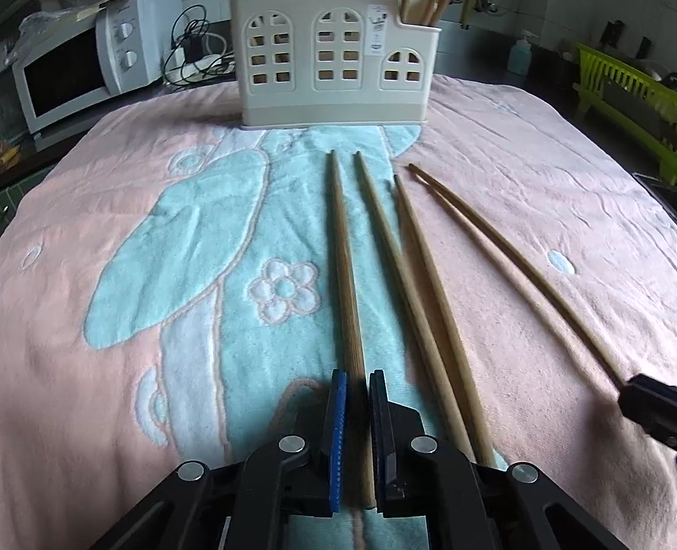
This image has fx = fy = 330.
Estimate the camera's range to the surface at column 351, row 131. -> 0.287 m
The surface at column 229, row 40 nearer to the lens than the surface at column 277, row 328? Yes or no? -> no
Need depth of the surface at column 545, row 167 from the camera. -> 0.263 m
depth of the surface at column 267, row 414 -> 0.120 m
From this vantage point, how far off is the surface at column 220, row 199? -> 0.214 m
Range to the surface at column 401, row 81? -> 0.274 m
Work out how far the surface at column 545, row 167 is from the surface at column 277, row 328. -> 0.287 m
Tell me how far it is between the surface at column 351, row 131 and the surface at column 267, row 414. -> 0.255 m
